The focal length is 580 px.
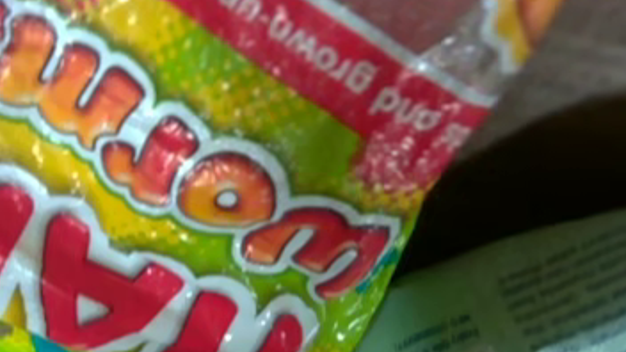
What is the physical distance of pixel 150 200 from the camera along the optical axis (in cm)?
7.3

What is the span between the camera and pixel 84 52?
0.067 metres

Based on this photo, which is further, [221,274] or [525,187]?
[525,187]

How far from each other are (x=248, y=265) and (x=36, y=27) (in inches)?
1.55

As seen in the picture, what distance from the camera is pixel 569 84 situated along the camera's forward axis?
106mm

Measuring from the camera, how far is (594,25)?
0.339ft

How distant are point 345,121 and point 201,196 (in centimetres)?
2.1

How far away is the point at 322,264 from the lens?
80 mm

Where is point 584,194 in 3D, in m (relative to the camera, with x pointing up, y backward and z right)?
(-0.004, -0.115, 0.052)

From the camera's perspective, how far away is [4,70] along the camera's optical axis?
6.7 cm

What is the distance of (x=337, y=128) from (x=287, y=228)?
0.58 inches

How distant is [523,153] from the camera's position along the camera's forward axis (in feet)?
0.359

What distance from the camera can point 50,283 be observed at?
0.075m

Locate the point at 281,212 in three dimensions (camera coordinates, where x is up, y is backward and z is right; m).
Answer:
(-0.005, -0.076, -0.004)

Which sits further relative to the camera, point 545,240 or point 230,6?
point 545,240

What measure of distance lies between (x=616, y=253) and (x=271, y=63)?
6.6cm

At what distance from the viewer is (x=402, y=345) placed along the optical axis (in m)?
0.092

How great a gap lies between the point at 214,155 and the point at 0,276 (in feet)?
0.109

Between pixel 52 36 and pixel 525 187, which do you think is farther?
pixel 525 187

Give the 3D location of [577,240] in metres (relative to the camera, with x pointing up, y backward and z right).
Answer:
(-0.011, -0.099, 0.044)
